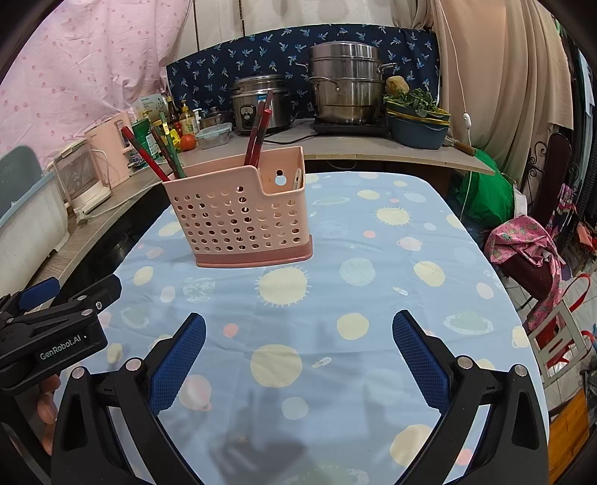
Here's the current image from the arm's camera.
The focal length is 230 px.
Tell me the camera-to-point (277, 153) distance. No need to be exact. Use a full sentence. Point (277, 153) appears at a camera distance of 29 cm.
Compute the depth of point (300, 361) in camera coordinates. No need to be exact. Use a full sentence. The depth of point (300, 361) is 21 cm.
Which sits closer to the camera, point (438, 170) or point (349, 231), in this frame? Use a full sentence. Point (438, 170) and point (349, 231) differ in depth, and the closer of them is point (349, 231).
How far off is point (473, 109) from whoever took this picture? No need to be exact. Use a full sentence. Point (473, 109) is at a depth of 70 cm.
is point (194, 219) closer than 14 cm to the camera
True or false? false
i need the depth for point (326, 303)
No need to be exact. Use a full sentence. Point (326, 303) is at a depth of 26 cm.
